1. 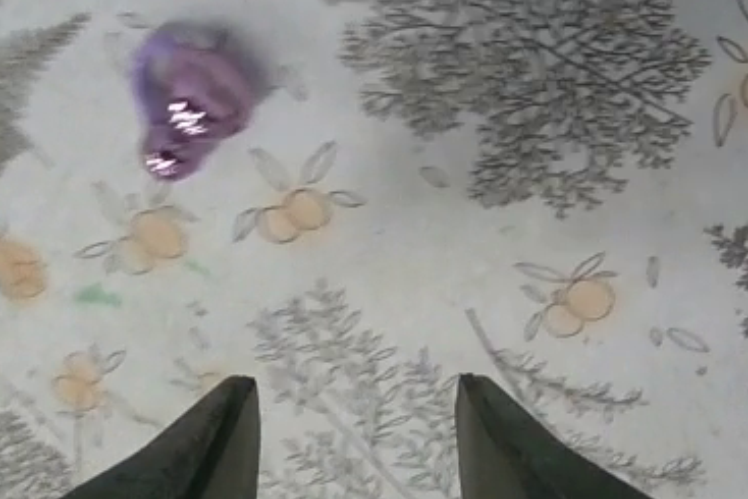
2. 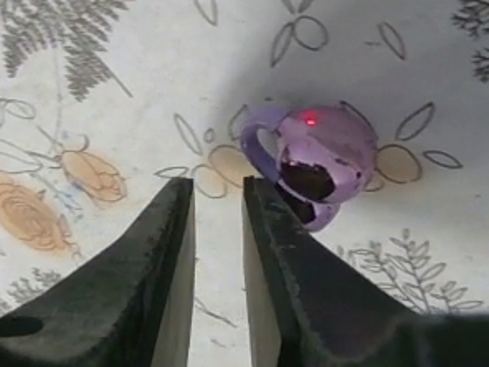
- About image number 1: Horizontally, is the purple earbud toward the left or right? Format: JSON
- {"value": "left"}
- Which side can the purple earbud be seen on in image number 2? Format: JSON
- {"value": "right"}
